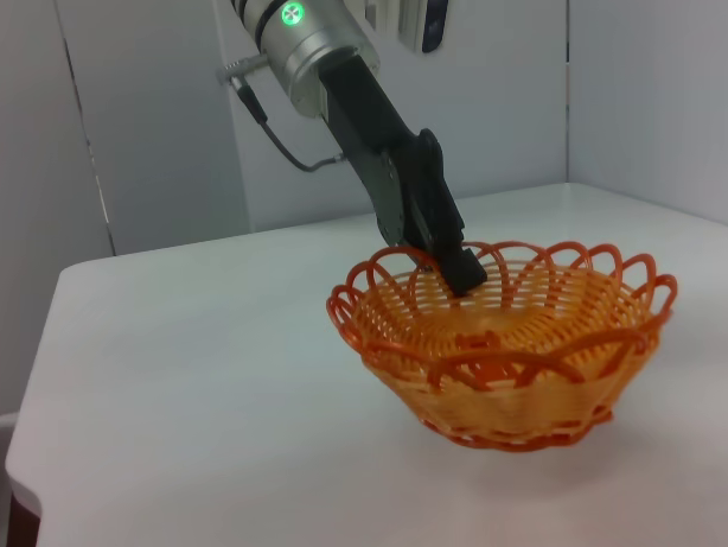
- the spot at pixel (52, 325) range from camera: 22.6 in.
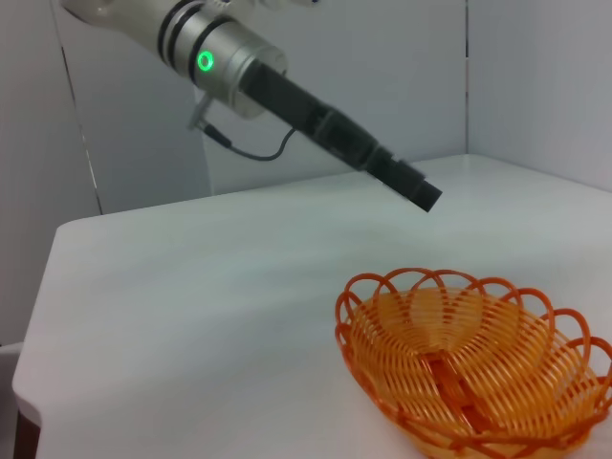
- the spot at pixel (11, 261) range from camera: 41.7 in.
